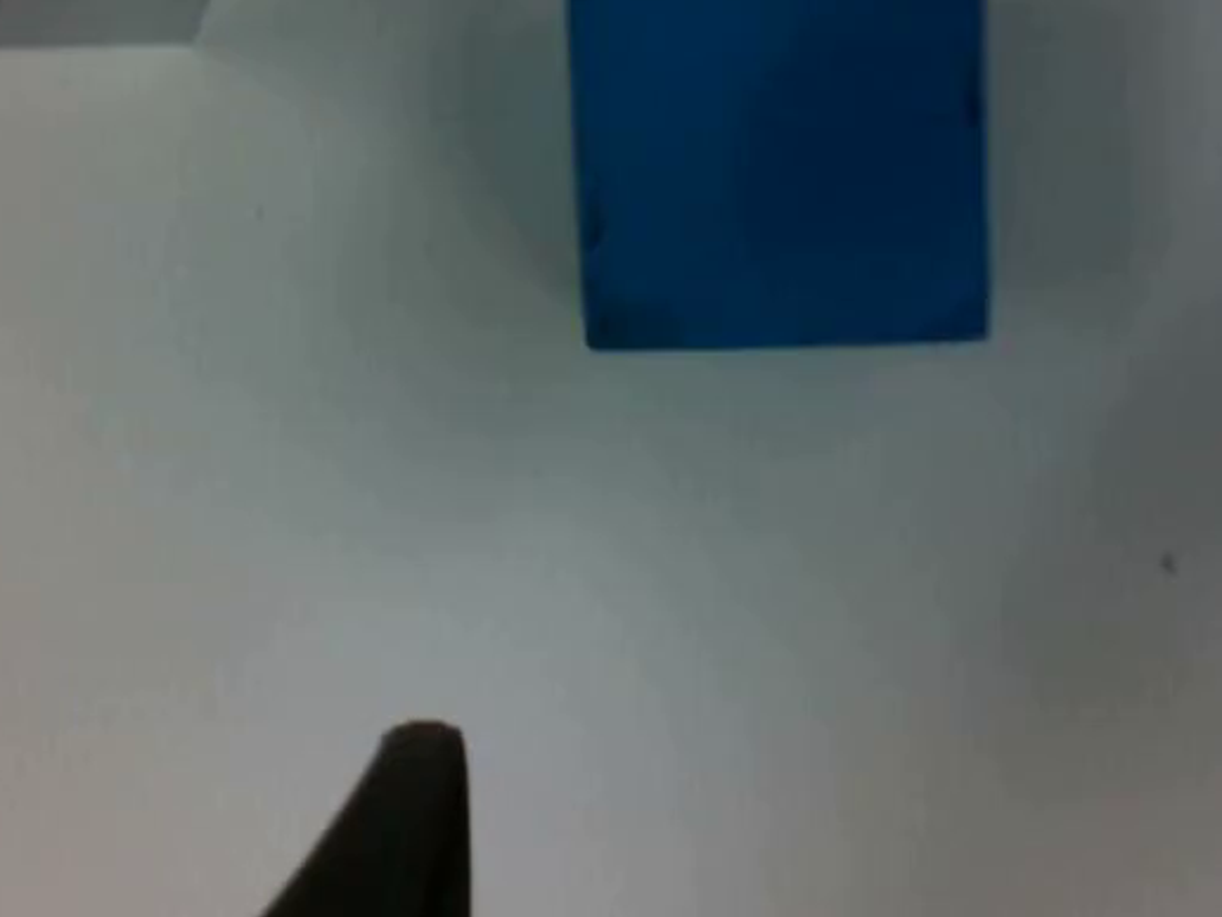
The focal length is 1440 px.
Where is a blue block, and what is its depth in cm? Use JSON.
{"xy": [782, 84], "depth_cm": 17.4}
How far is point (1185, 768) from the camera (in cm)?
23.7
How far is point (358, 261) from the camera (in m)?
0.230
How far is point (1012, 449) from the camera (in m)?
0.231
